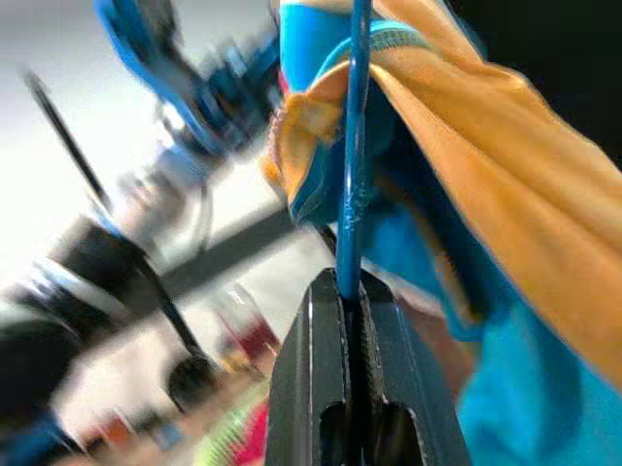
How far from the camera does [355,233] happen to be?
0.289ft

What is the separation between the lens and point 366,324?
0.255 feet

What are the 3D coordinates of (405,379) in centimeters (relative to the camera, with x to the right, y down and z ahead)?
(1.6, 2.6, 6.8)

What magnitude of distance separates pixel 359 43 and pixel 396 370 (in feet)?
0.254

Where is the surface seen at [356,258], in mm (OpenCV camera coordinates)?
(10, 7, 88)

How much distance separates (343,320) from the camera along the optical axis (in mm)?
79

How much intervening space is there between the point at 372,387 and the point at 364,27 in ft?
0.276

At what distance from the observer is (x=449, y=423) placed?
6.3 centimetres

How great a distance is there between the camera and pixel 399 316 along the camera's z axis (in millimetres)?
81

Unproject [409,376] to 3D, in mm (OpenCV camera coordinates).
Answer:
(17, 26, 68)

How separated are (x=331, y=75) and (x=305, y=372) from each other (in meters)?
0.081

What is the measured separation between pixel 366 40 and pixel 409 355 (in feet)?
0.249

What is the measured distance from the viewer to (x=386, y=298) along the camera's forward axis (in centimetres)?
8.6

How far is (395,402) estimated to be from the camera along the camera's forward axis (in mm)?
64

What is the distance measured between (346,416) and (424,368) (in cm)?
1.7

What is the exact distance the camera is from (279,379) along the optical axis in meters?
0.071

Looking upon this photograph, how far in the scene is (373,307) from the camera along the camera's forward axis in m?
0.083

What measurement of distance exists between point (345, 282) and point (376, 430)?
0.103 ft
